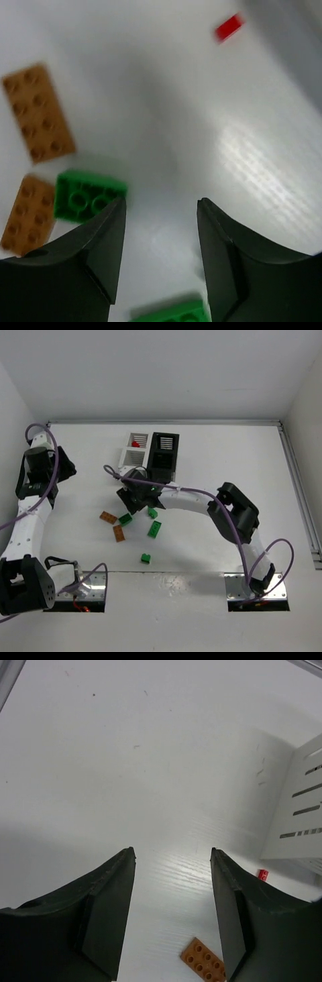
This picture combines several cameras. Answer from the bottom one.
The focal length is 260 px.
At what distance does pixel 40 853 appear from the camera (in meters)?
0.320

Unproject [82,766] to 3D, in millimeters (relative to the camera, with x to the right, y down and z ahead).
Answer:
(-100, -70, 344)

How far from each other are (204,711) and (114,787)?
179 millimetres

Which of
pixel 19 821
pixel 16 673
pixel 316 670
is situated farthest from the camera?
pixel 316 670

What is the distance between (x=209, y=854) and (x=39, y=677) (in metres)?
0.321

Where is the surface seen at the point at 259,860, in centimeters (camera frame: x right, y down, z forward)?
(14.1, 5.6, 36.6)

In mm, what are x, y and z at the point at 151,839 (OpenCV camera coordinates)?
(-11, 24, 345)

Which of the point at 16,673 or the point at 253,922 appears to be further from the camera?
the point at 16,673

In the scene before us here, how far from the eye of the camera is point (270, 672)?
0.419 metres

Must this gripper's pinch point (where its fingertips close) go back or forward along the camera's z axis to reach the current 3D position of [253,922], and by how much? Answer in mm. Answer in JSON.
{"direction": "back", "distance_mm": 90}

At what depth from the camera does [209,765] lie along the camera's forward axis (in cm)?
37.5

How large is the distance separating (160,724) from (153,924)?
269 millimetres

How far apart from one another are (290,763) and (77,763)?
0.316 meters

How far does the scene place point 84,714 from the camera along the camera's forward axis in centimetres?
35.5

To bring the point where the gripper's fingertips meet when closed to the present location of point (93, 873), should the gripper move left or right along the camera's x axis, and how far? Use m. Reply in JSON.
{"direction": "left", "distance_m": 0.033}

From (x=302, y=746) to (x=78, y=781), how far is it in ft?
1.080

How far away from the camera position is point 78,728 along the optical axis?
351 mm

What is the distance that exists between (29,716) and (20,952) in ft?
1.171

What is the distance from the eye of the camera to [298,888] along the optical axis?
37.0 cm

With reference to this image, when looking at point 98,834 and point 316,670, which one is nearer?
point 98,834

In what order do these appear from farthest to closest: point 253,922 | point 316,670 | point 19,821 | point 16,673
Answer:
point 316,670, point 16,673, point 19,821, point 253,922

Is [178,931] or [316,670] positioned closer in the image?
[178,931]

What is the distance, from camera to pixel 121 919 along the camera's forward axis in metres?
0.118

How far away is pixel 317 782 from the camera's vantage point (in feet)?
1.009

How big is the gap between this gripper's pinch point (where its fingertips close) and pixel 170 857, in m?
0.198

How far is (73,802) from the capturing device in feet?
1.100

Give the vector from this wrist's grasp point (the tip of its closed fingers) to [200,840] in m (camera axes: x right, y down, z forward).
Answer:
(0.048, 0.007, 0.207)
